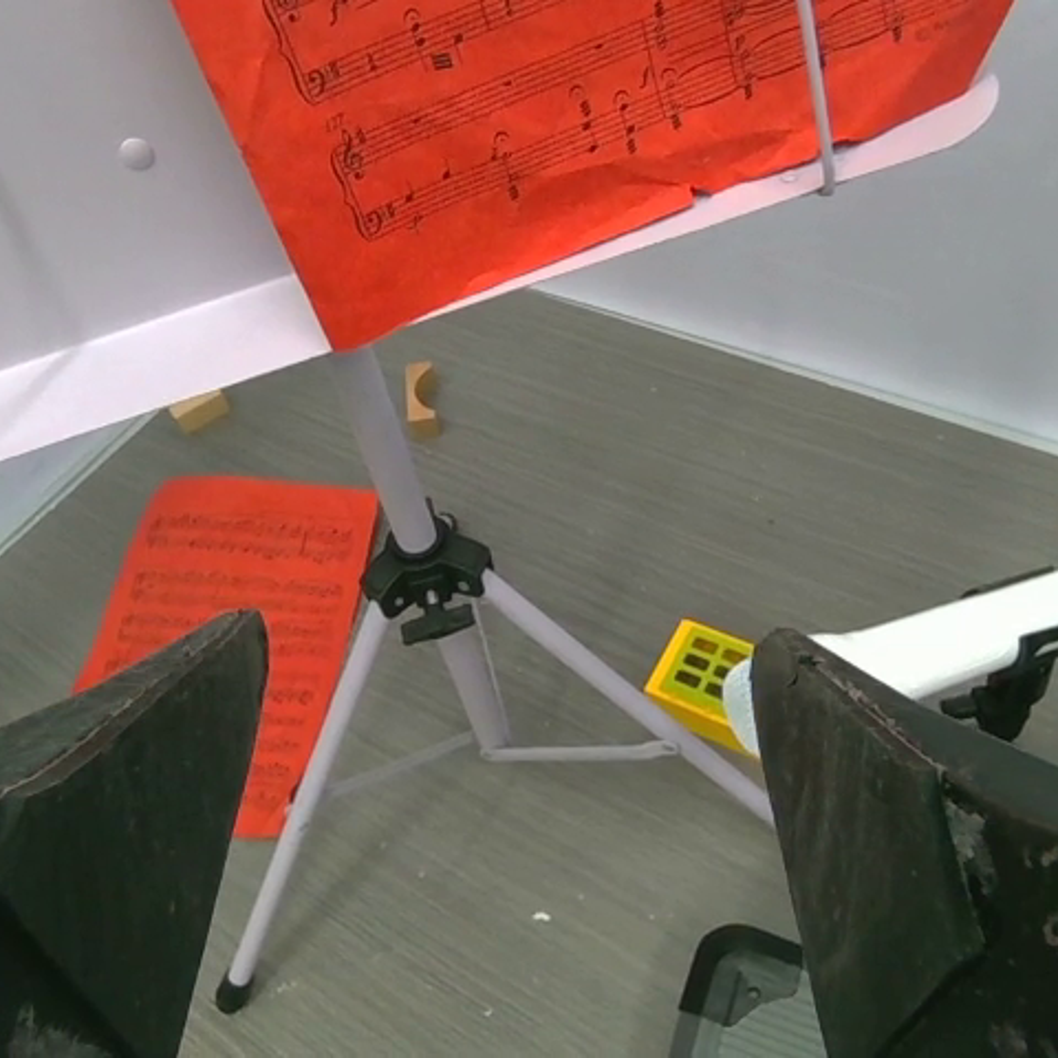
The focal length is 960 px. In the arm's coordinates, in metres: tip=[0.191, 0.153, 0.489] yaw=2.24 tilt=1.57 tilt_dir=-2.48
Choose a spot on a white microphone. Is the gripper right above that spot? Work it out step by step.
White microphone: pixel (940, 649)
Where the gripper would land: below the image
Offset right in the image ≈ 0.145 m
Offset up in the image ≈ 0.134 m
Image right, in the arm's axes = (cos(yaw), sin(yaw)) = (cos(2.24), sin(2.24)) = (-0.620, 0.784)
Image up, in the arm's axes = (-sin(yaw), cos(yaw)) = (-0.784, -0.620)
Move = offset right * image right + offset up * image up = 0.145 * (-0.620, 0.784) + 0.134 * (-0.784, -0.620) = (-0.195, 0.031) m
Goal = tip + move = (0.191, 0.153) + (-0.195, 0.031) = (-0.004, 0.184) m
Length of the move = sqrt((-0.195)^2 + 0.031^2) = 0.197 m
Lined up (within 0.02 m)? 0.197 >= 0.02, so no
